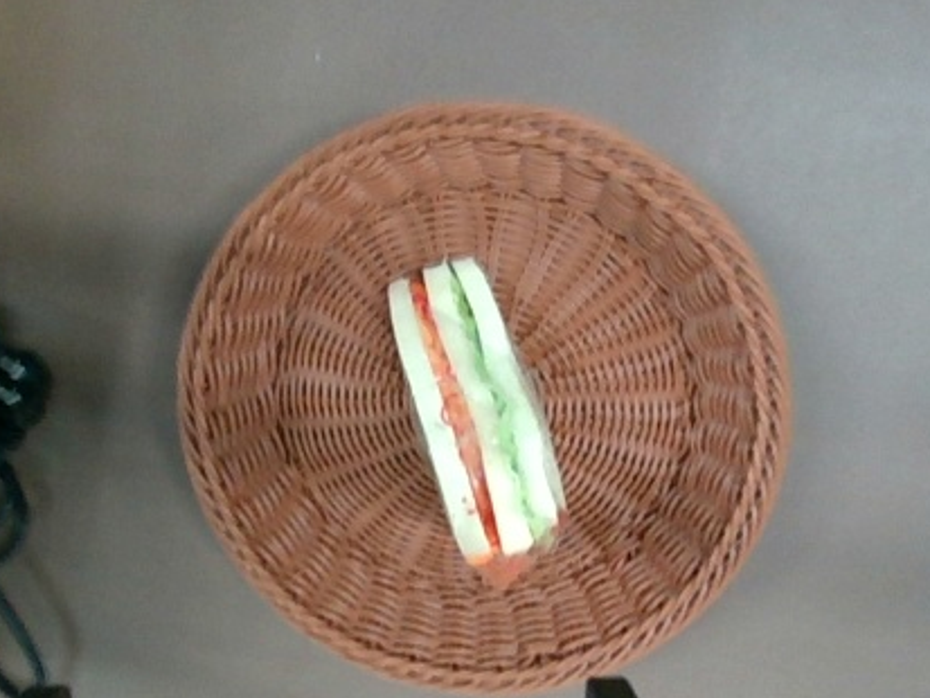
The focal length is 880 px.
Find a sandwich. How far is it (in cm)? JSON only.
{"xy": [478, 426], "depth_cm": 37.7}
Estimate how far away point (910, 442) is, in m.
0.452
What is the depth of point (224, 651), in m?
0.531
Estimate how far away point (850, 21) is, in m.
0.406
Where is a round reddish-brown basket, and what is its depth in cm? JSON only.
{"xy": [282, 305], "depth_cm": 45.3}
